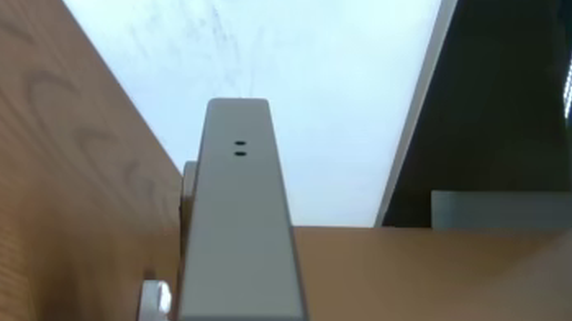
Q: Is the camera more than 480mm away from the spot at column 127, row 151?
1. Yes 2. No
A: 1
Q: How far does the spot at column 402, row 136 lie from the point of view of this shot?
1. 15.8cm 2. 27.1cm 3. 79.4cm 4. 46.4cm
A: 3
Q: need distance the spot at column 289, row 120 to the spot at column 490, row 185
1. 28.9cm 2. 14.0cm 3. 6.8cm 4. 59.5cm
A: 4
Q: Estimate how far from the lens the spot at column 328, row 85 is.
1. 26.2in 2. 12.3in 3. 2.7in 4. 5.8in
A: 1
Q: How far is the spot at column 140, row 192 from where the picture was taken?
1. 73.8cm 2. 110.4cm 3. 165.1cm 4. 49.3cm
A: 1
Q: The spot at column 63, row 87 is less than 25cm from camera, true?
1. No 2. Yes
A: 1
